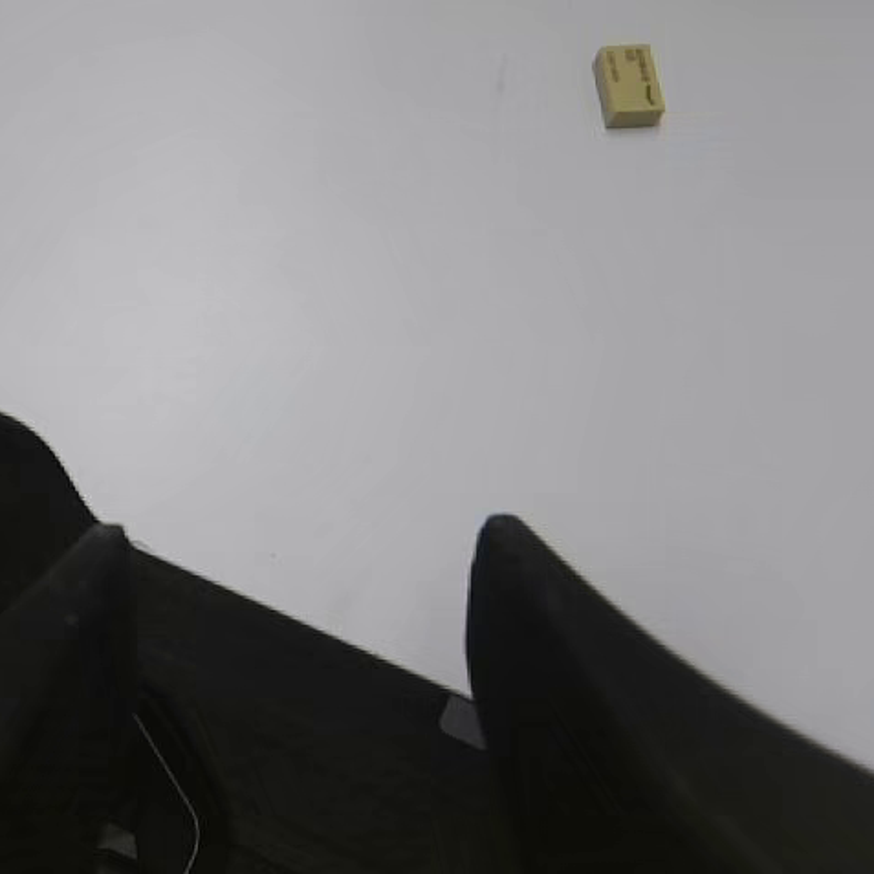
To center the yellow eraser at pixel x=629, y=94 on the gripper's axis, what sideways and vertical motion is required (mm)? 133 right / 35 up
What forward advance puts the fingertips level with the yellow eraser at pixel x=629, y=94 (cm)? 27.5
